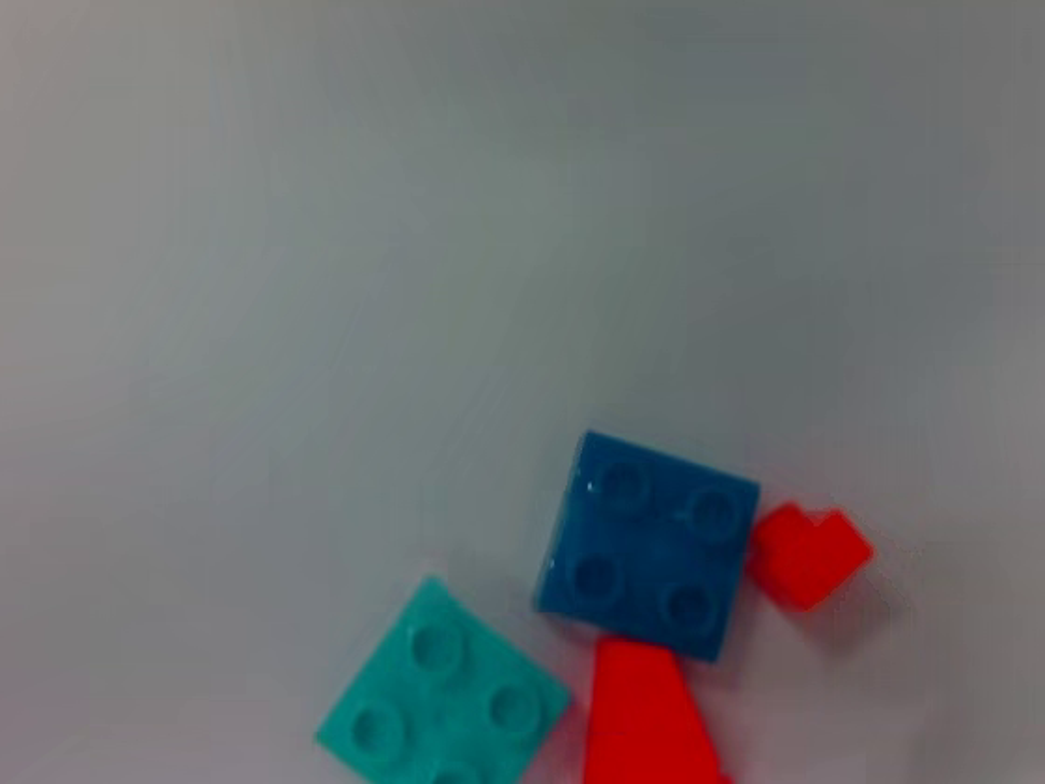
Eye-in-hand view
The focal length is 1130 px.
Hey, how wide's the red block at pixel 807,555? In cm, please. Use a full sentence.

To fit around the red block at pixel 807,555, the fingers should spread 1.9 cm.

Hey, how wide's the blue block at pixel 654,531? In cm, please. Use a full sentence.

To fit around the blue block at pixel 654,531, the fingers should spread 3.1 cm.

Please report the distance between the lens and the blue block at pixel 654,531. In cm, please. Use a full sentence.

From where the picture was taken, the blue block at pixel 654,531 is about 18.8 cm away.

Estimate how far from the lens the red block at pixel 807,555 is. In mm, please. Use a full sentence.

The camera sees the red block at pixel 807,555 at a depth of 189 mm.

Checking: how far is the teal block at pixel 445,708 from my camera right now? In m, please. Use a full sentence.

The camera is separated from the teal block at pixel 445,708 by 0.183 m.

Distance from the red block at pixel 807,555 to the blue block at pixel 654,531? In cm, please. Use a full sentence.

Measured point to point, the blue block at pixel 654,531 and the red block at pixel 807,555 are 2.6 cm apart.

